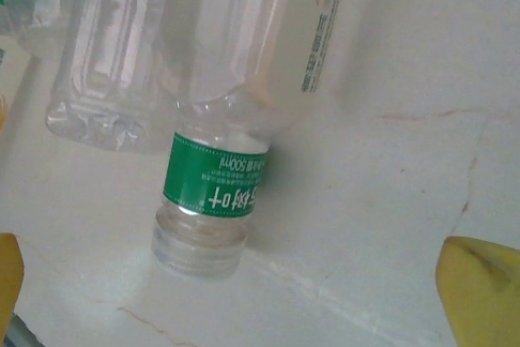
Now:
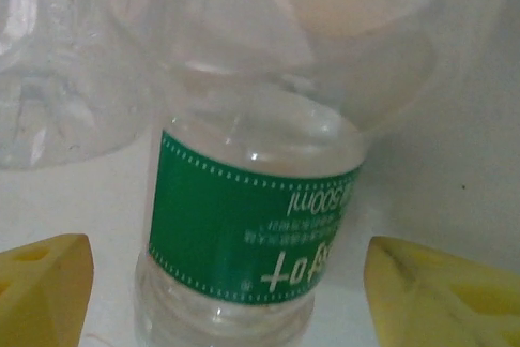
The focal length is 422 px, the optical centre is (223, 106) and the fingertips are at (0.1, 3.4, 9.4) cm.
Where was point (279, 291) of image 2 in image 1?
[217, 209]
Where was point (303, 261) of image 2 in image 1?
[228, 195]
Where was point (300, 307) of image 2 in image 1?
[231, 226]
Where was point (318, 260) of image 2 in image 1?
[237, 199]
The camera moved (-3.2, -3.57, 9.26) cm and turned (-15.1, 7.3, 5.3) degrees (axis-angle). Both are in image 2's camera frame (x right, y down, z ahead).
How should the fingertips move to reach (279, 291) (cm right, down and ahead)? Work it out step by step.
Same point in image 1: (217, 209)
Lens distortion: small
Without the rotation = (217, 209) rotated by (15.1, -7.3, -5.3) degrees = (168, 99)
Disparity in y = 99 - 291 = -192 px
Pixels from centre = 99 - 106 = -7 px
Depth = (focal length * move down - pixels from centre * move ahead) / disparity = (422 * (-3.57) - (-7) * 9.26) / (-192) = (-1506.54 - (-64.82)) / (-192) = -1441.72 / (-192) = 7.5 cm
Right of the camera = (x - centre x) * depth / focal length = (279 - 223) * 7.5 / 422 = 1.0 cm
Down from the camera = (y - centre y) * depth / focal length = (291 - 106) * 7.5 / 422 = 3.3 cm
Offset = (right, down, depth) - fingertips = (1.0, 3.3, 7.5) - (0.1, 3.4, 9.4) = (0.9, -0.1, -1.9) cm
Between the fingers? yes
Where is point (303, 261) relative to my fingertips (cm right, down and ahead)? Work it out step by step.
Same point in image 1: (228, 195)
Lens distortion: small
Without the rotation = (228, 195) rotated by (15.1, -7.3, -5.3) degrees = (177, 84)
Disparity in y = 84 - 261 = -177 px
Pixels from centre = 84 - 106 = -22 px
Depth = (focal length * move down - pixels from centre * move ahead) / disparity = (422 * (-3.57) - (-22) * 9.26) / (-177) = (-1506.54 - (-203.72)) / (-177) = -1302.82 / (-177) = 7.4 cm
Right of the camera = (x - centre x) * depth / focal length = (303 - 223) * 7.4 / 422 = 1.4 cm
Down from the camera = (y - centre y) * depth / focal length = (261 - 106) * 7.4 / 422 = 2.7 cm
Offset = (right, down, depth) - fingertips = (1.4, 2.7, 7.4) - (0.1, 3.4, 9.4) = (1.3, -0.7, -2.0) cm
Between the fingers? maybe
